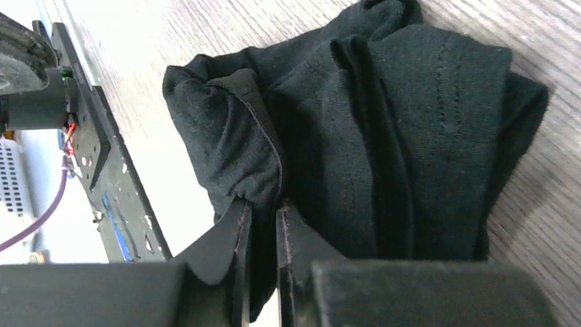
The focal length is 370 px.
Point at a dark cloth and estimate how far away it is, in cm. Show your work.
Position in the image: (368, 119)
Opposite edges: (213, 204), (540, 84)
Apparent size = √((540 - 213)² + (204 - 84)²) = 348 px
Real size ≈ 10.5 cm
Distance = focal length × real size / apparent size = 370 × 10.5 / 348 = 11.2 cm
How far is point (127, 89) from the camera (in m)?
0.296
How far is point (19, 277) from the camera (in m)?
0.033
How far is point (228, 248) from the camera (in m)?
0.088
